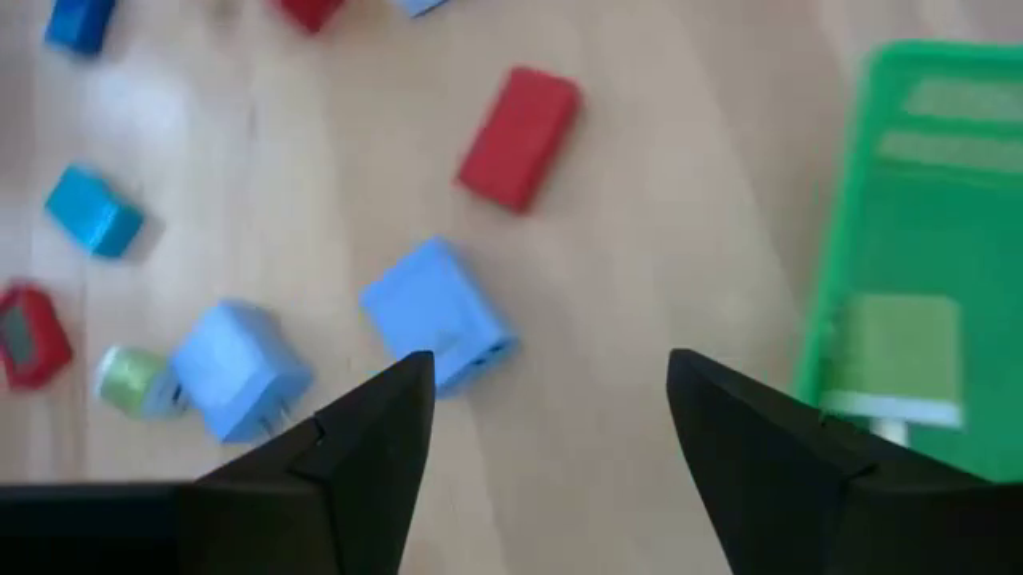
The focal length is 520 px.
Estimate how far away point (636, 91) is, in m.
0.240
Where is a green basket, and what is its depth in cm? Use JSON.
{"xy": [937, 190], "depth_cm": 19.4}
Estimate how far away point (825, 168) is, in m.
0.209
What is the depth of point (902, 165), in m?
0.200
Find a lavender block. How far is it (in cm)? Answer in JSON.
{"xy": [435, 312], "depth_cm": 21.9}
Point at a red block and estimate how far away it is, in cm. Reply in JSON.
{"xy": [520, 136], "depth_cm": 23.4}
